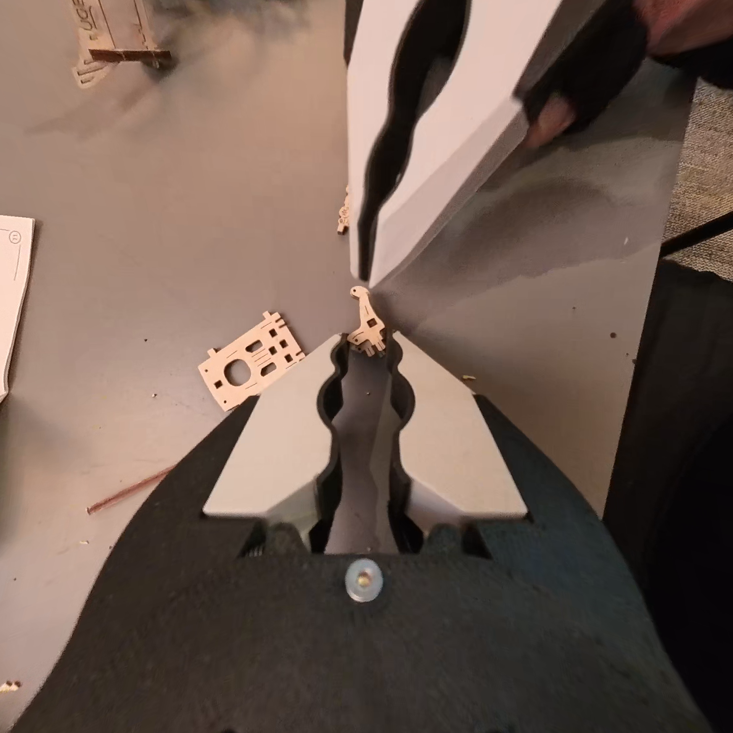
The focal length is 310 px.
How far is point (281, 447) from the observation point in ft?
0.253

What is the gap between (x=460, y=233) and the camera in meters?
0.156

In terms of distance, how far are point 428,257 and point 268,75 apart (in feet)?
0.413

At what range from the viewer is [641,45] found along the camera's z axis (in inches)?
3.15

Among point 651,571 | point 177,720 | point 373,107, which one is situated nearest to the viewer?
point 177,720

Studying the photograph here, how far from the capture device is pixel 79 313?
6.12 inches

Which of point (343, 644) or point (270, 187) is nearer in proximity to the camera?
point (343, 644)

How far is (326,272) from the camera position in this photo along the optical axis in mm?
156

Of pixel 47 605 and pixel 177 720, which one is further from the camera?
pixel 47 605

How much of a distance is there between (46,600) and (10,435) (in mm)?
83

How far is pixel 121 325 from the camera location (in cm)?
15.5

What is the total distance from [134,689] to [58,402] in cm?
17.1

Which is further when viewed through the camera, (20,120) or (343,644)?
(20,120)

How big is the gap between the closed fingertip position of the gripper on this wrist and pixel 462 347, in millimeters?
48

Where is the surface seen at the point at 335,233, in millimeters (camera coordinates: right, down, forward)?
(-16, -68, 156)

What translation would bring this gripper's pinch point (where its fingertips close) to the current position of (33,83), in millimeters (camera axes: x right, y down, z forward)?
(-173, -131, 8)

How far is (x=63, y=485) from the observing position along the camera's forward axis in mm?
152

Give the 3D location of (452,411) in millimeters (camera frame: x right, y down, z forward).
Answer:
(25, 13, 88)

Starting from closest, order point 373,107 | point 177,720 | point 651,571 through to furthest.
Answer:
1. point 177,720
2. point 373,107
3. point 651,571

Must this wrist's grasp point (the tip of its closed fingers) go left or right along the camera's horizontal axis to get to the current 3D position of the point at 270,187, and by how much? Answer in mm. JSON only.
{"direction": "left", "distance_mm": 49}

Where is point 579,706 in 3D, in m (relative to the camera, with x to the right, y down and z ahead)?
(0.026, 0.042, 0.038)

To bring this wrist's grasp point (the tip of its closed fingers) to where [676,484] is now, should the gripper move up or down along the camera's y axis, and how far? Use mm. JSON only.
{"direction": "down", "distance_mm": 72}

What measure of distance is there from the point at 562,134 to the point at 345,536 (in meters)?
0.227

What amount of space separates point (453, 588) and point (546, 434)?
0.128 meters

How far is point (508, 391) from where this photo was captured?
153 millimetres

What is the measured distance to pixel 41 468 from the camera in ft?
0.500

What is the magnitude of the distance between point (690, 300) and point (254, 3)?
0.893ft
